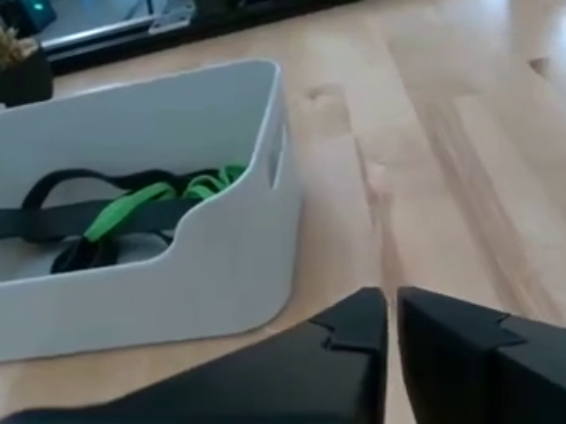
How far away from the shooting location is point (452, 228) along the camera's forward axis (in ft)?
0.870

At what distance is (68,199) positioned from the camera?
1.170ft

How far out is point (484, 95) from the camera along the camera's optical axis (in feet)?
1.174

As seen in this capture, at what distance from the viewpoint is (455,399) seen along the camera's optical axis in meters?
0.074

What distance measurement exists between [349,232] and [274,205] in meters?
0.062

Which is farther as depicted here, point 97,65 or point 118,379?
point 97,65

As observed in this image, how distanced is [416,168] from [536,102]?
3.98 inches

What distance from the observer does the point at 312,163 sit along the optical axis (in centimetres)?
35.0

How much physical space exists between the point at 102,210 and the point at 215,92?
0.309ft

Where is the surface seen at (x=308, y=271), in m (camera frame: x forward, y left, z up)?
(0.271, -0.014, -0.031)

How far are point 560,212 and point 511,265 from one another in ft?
0.147

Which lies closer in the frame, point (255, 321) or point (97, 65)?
point (255, 321)

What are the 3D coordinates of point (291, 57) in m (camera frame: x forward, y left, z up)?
(0.511, -0.009, 0.150)

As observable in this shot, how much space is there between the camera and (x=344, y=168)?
1.103ft

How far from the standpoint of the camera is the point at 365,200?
30.3 centimetres

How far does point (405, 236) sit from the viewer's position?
0.271 meters

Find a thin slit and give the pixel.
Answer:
[394, 331]

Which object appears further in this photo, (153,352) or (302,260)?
(302,260)
